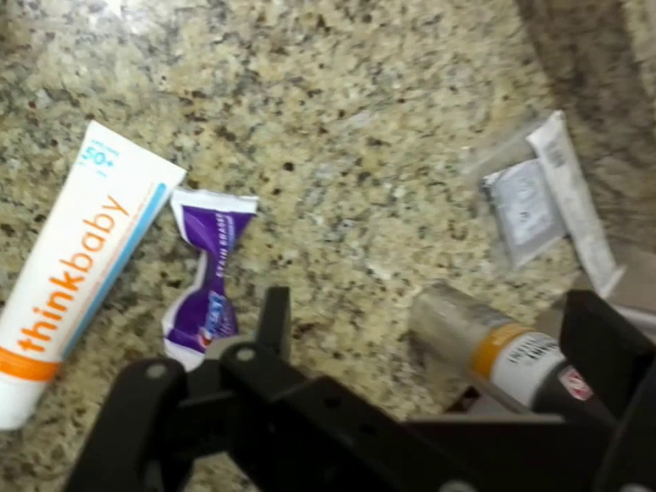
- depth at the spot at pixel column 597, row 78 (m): 0.331
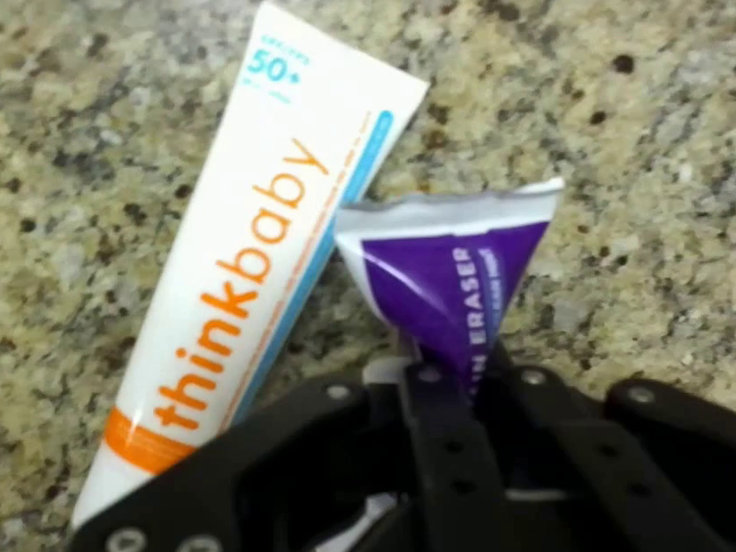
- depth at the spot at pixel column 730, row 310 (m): 0.222
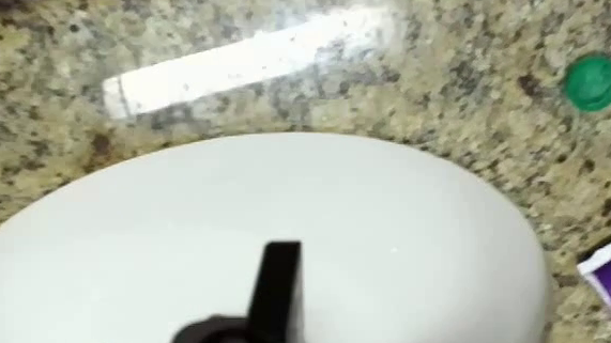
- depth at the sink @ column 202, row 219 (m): 0.464
